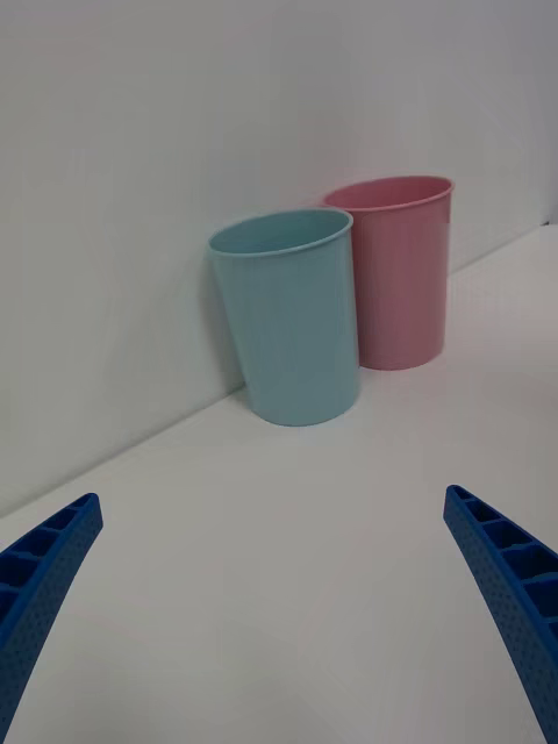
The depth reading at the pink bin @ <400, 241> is 528 millimeters.
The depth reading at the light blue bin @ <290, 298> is 469 millimeters.
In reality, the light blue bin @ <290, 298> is 145 millimeters wide.
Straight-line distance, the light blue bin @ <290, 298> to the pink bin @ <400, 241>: 161 millimeters.
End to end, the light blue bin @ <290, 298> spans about 263 millimeters.
